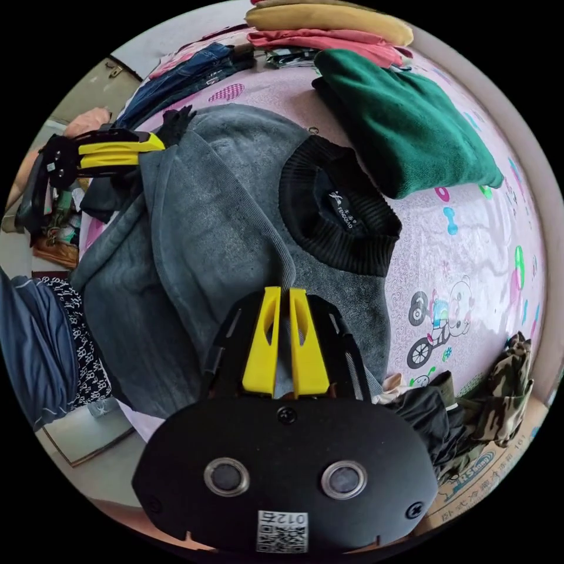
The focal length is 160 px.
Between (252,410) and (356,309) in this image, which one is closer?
(252,410)

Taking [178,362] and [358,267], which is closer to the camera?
[358,267]

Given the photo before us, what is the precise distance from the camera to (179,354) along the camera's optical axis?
250 millimetres

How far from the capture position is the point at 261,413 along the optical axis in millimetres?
45

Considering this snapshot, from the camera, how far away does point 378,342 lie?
7.90 inches

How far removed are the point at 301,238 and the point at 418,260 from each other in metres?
0.190

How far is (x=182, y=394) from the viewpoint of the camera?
0.257 meters

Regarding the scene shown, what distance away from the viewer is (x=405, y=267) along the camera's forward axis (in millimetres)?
206

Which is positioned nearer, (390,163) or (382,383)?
(390,163)

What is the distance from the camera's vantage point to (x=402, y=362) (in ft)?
0.710

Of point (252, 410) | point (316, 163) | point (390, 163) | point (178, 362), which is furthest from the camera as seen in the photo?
point (178, 362)

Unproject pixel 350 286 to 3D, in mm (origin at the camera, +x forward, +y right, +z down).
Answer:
(202, 90, 0)

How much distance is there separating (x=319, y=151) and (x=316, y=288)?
203mm

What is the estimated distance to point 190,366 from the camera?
0.249 meters

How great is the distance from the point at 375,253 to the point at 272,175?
0.589 feet

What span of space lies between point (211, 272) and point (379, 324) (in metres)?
0.239

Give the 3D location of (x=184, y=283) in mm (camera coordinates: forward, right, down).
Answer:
(219, -142, -4)

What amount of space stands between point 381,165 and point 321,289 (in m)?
0.193

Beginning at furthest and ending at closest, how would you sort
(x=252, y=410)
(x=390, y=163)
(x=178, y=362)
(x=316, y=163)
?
(x=178, y=362), (x=316, y=163), (x=390, y=163), (x=252, y=410)

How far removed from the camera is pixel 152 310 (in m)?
0.250

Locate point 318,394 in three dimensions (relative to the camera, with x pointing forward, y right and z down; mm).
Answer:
(58, 15, 44)

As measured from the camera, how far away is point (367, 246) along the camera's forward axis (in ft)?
0.626
